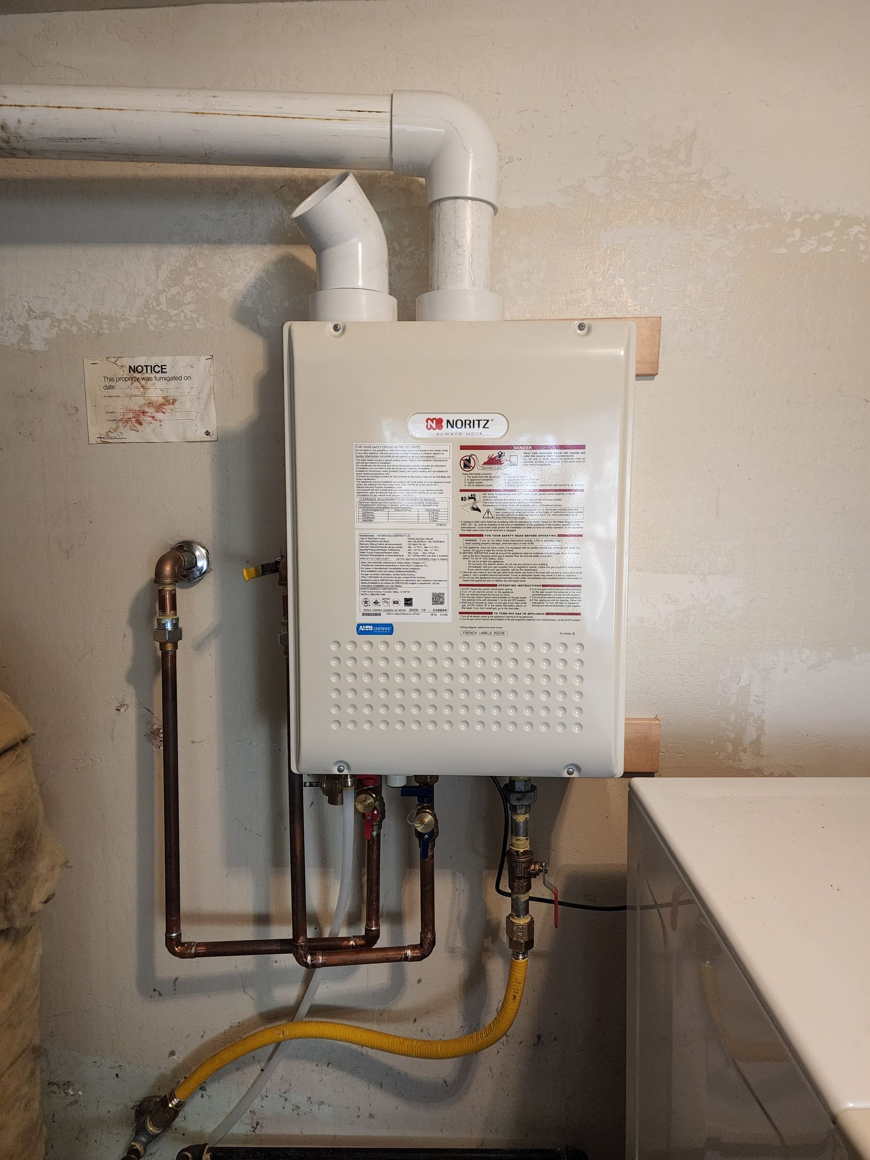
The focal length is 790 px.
The true width of the yellow flexible gas line is 2.7 centimetres.
End to end, the angled pvc intake pipe @ (346,253) spans about 18.3 centimetres.
In reality, the angled pvc intake pipe @ (346,253) is 8.9 centimetres wide.
A grasp on the white plastic condensate tubing requires a jaw opening of about 1.7 centimetres.
In reality, the tankless water heater is 40.6 centimetres wide.
